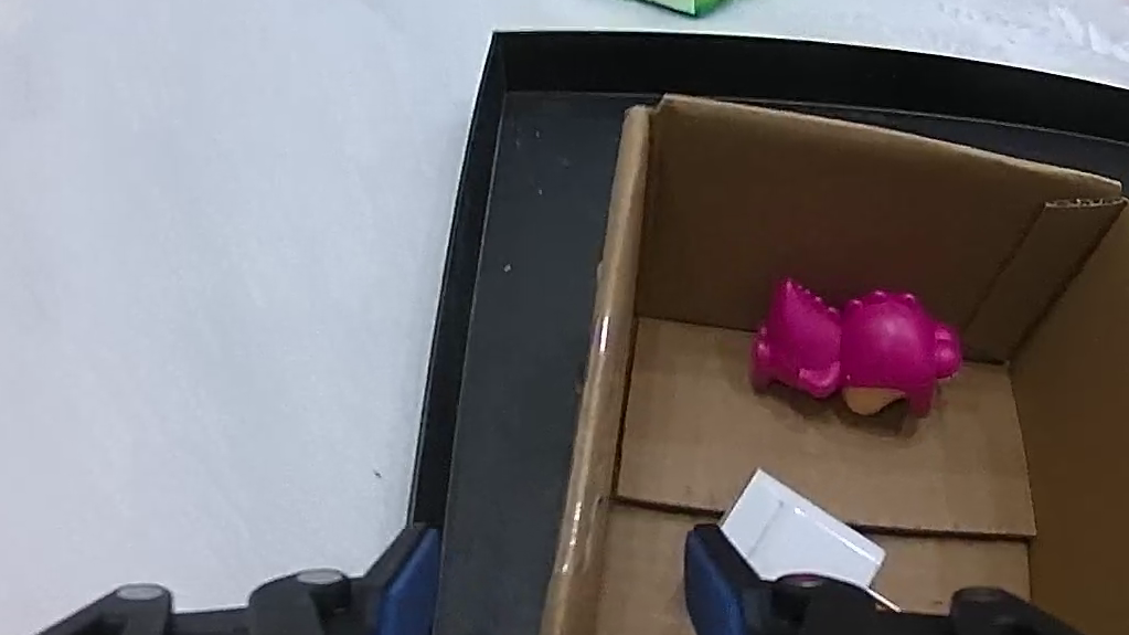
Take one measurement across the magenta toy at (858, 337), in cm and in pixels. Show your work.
Physical size ~ 3.5 cm
Edges: (850, 406), (864, 296)
Apparent size = sqrt((864 - 850)**2 + (406 - 296)**2) = 111 px
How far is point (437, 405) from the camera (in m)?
0.25
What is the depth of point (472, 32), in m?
0.41
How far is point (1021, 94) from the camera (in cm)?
33.7
